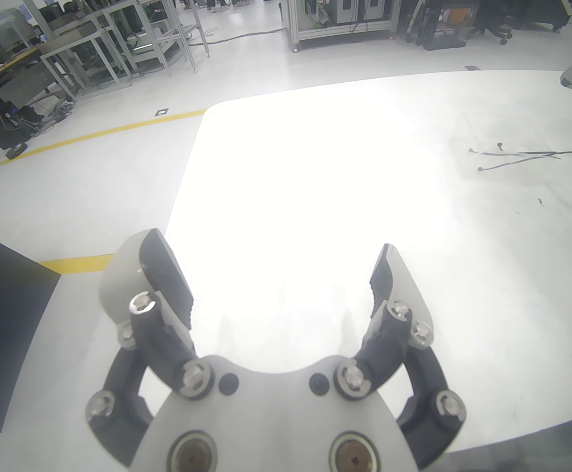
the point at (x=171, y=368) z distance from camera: 2.6 inches
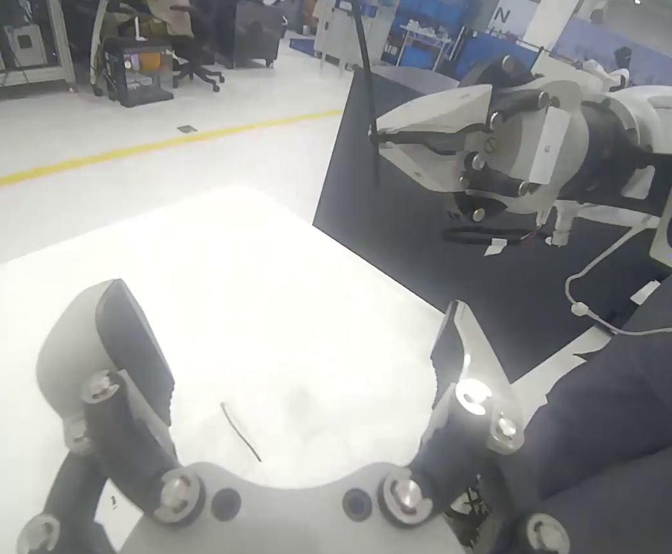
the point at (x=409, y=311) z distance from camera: 22.0 inches
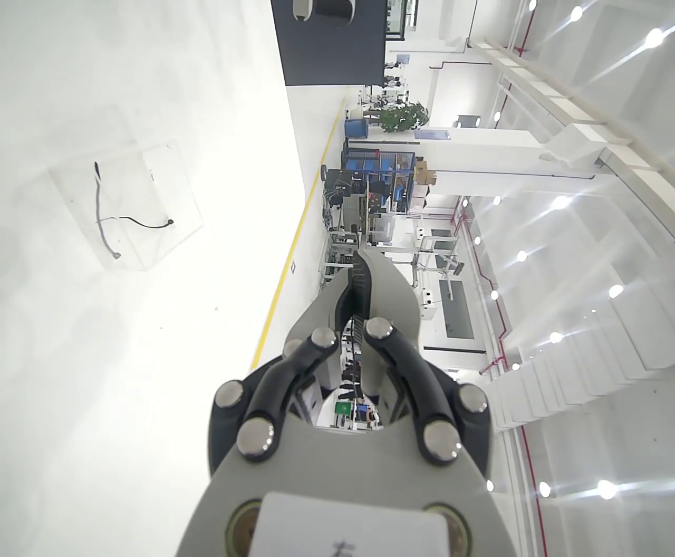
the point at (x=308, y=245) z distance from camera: 138.8 inches
